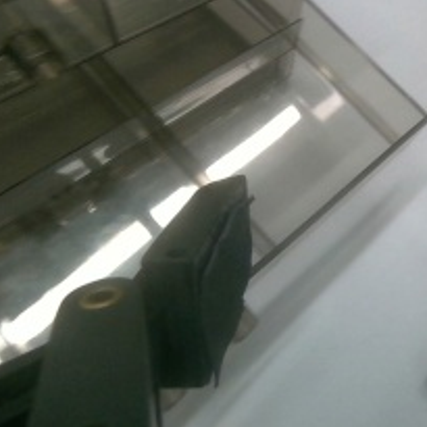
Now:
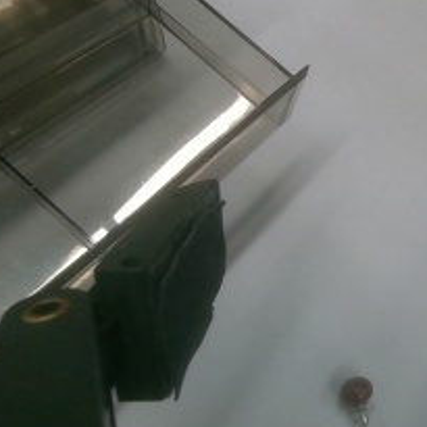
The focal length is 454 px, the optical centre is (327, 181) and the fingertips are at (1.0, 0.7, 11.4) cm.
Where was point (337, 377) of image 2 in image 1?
out of view
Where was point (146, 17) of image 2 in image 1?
[290, 50]
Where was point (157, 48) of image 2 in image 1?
[285, 72]
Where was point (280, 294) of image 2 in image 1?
[384, 299]
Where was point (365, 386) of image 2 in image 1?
out of view
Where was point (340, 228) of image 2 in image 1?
out of view
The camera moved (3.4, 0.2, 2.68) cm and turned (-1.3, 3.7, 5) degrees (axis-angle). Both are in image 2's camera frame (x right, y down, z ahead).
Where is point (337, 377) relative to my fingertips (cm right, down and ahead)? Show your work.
Match in image 1: out of view, so can't triangulate
Estimated depth ≈ 15.9 cm
Right of the camera = (x − centre x) × depth / focal length = (337 − 327) × 15.9 / 454 = 0.4 cm
Down from the camera = (y − centre y) × depth / focal length = (377 − 181) × 15.9 / 454 = 6.9 cm
From the fingertips = (right, down, depth) − fingertips = (0.4, 6.9, 15.9) − (1.0, 0.7, 11.4) = (-0.6, 6.2, 4.5) cm
Would closing now pinch that exact spot? no
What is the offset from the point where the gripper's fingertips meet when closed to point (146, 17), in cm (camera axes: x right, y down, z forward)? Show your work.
Match in image 1: (290, 50)
Lens distortion: small
With the camera's turn undone = (290, 50) rotated by (1.3, -3.7, -5) degrees = (248, 43)
Shift in x = 248 − 146 = 102 px
Pixels from centre = 248 − 327 = -79 px
Depth = (focal length × move right − pixels from centre × move ahead) / shift = (454 × 3.4 − (-79) × 2.68) / 102 = (1543.6 − (-211.72)) / 102 = 1755.32 / 102 = 17.2 cm
Right of the camera = (x − centre x) × depth / focal length = (146 − 327) × 17.2 / 454 = -6.9 cm
Down from the camera = (y − centre y) × depth / focal length = (17 − 181) × 17.2 / 454 = -6.2 cm
From the fingertips = (right, down, depth) − fingertips = (-6.9, -6.2, 17.2) − (1.0, 0.7, 11.4) = (-7.9, -6.9, 5.8) cm
Would closing now pinch that exact spot? no
